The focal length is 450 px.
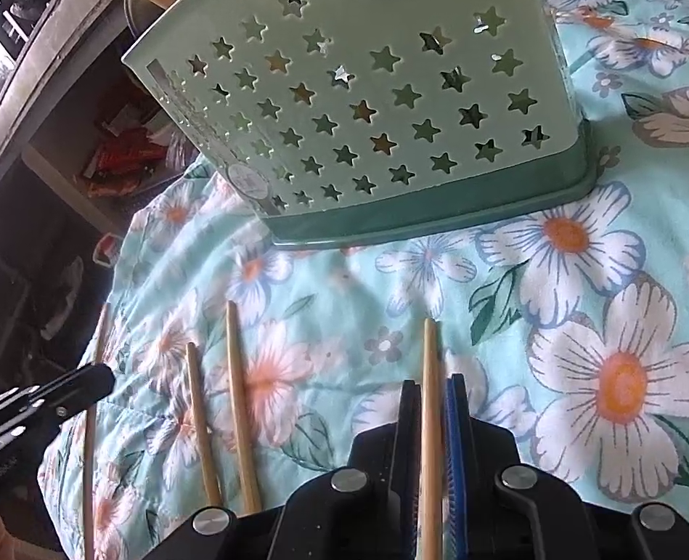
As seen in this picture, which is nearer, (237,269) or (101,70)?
(237,269)

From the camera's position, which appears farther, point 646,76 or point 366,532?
point 646,76

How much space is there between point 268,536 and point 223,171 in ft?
0.632

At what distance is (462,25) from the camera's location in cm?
12.2

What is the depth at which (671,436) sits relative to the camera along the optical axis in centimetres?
9.6

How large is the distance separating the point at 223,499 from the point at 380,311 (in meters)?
0.114

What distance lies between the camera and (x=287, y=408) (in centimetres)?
19.0

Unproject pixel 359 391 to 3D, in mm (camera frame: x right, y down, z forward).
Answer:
(5, 44, 175)

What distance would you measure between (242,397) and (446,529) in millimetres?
118

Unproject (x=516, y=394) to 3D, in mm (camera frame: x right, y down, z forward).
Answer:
(56, 38, 137)

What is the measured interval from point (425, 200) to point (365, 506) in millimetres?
137

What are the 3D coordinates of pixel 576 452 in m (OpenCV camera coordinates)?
(0.068, 0.052, 0.114)

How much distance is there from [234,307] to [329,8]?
0.171m

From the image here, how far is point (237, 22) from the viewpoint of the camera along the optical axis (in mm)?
141

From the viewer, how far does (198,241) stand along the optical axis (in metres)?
0.302

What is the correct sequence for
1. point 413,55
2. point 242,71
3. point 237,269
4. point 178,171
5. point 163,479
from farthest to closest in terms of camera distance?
point 178,171
point 237,269
point 163,479
point 242,71
point 413,55

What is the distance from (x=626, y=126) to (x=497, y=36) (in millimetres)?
87

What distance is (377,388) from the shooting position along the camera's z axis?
171mm

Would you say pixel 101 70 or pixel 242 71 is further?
pixel 101 70

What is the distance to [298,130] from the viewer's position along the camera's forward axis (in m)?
0.178

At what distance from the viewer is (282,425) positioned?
0.617 ft

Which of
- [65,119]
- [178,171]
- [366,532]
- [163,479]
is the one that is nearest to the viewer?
[366,532]

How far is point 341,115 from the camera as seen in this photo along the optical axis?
16.5cm
